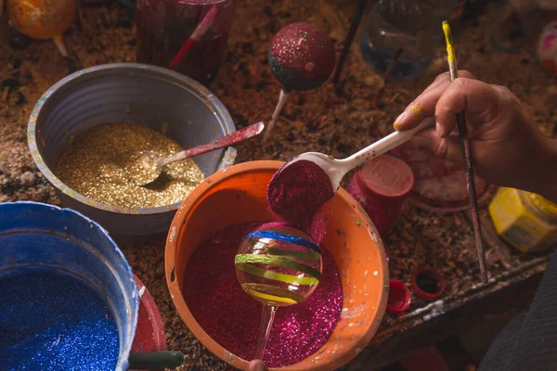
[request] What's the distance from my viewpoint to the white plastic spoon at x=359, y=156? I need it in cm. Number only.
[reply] 63.4
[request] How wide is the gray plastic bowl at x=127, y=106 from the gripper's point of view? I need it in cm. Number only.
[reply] 18.2
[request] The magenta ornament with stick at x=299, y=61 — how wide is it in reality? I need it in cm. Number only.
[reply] 5.7
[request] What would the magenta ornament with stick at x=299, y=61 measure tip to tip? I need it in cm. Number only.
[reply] 10.9
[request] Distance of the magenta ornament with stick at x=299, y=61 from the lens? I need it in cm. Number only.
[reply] 71.2
